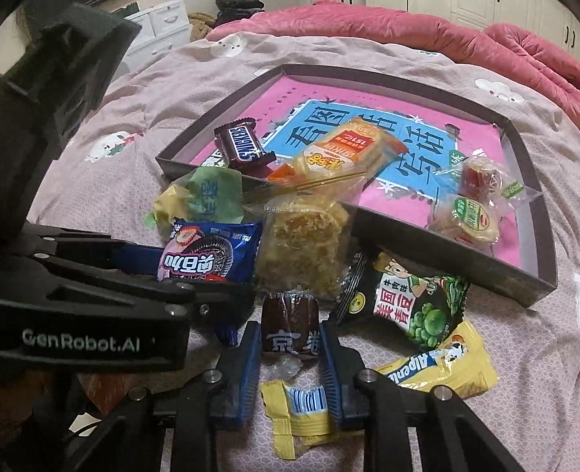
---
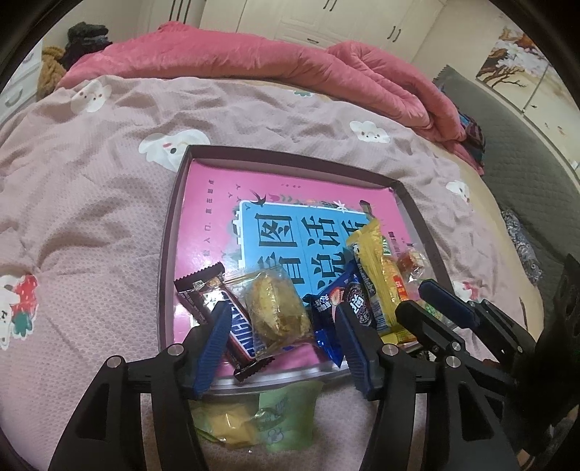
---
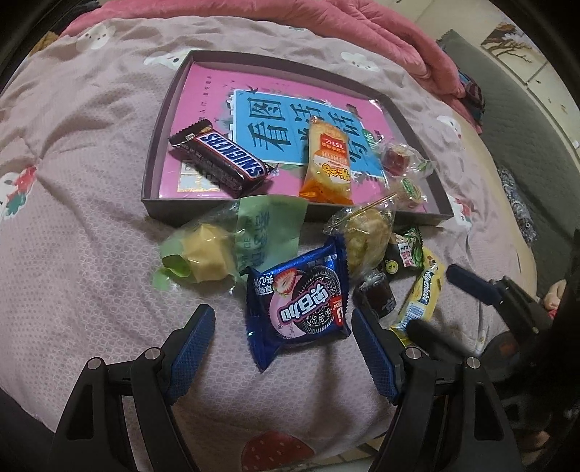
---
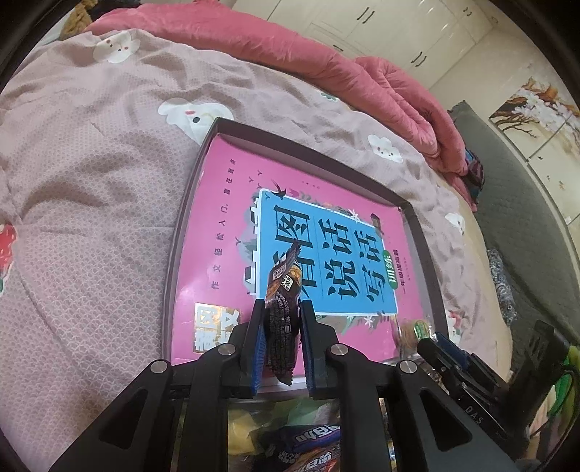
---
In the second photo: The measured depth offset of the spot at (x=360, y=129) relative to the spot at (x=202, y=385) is 13.0 in.
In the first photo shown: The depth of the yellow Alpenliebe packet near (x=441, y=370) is 3.2 in.
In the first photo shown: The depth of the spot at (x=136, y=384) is 4.3 in.
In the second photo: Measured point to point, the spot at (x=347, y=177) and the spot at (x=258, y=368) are 9.9 in apart.
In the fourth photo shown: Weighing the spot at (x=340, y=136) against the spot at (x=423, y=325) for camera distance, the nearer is the spot at (x=423, y=325).
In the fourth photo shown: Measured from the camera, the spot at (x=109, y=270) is 4.3 in away.
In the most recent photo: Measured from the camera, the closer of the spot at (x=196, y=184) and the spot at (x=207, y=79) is the spot at (x=196, y=184).
